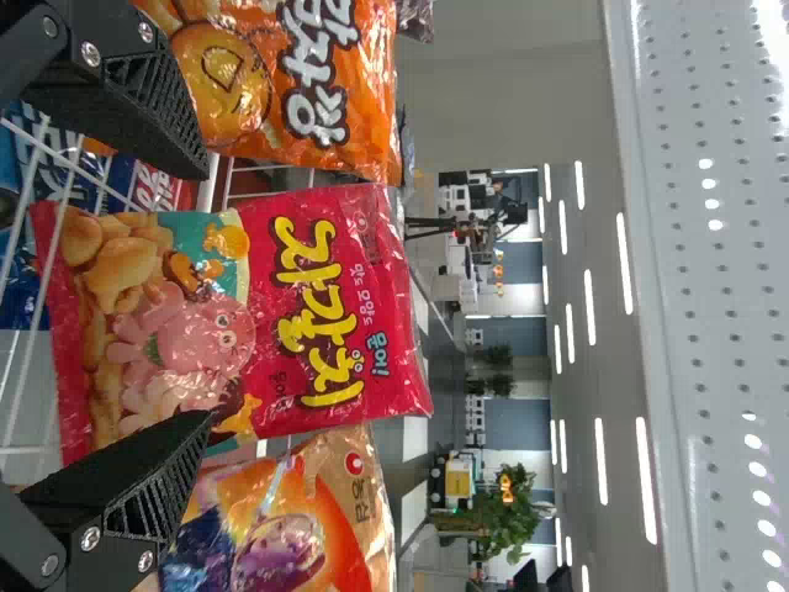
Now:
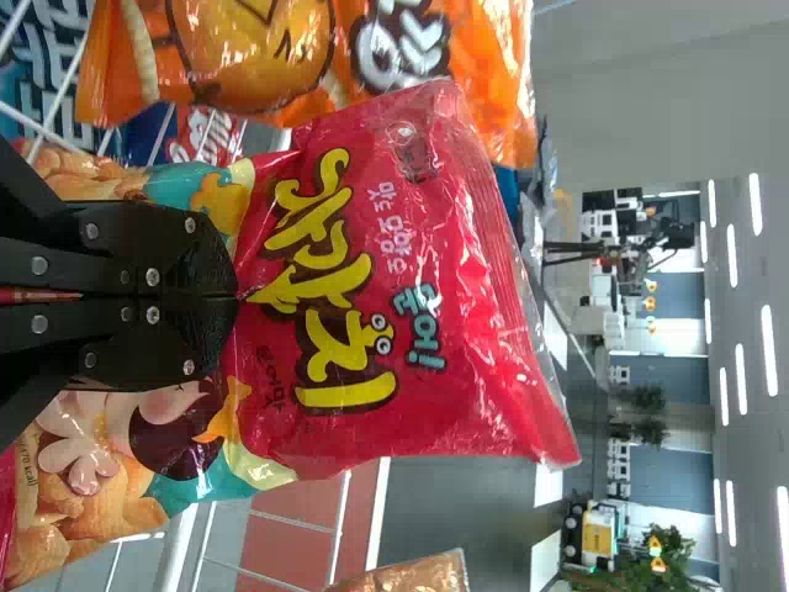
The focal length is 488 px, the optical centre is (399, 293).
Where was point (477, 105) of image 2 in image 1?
[365, 146]
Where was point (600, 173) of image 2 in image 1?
[453, 156]
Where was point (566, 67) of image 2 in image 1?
[422, 61]
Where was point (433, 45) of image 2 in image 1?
[335, 107]
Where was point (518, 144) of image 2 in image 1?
[390, 170]
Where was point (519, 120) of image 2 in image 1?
[391, 155]
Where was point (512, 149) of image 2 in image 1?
[386, 174]
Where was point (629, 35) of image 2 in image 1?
[473, 38]
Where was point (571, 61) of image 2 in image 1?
[426, 56]
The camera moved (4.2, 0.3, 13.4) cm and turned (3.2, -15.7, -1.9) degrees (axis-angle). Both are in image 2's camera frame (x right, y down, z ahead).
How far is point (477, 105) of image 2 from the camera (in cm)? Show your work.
Same point in image 1: (365, 146)
Lens distortion: small
Without the rotation = (365, 146) rotated by (-3.2, 15.7, 1.9) degrees = (504, 174)
Parallax in y = 174 - 105 = 69 px
Pixels from centre = 174 - 293 = -119 px
Depth = (focal length * move down - pixels from centre * move ahead) / parallax = (488 * 0.3 - (-119) * 13.4) / 69 = (146.4 - (-1594.6)) / 69 = 1741 / 69 = 25.2 cm
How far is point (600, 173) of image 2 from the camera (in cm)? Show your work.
Same point in image 1: (453, 156)
Lens distortion: small
Without the rotation = (453, 156) rotated by (-3.2, 15.7, 1.9) degrees = (599, 181)
Parallax in y = 181 - 173 = 8 px, too small to triangulate
Depth by eye ≈ 195.0 cm
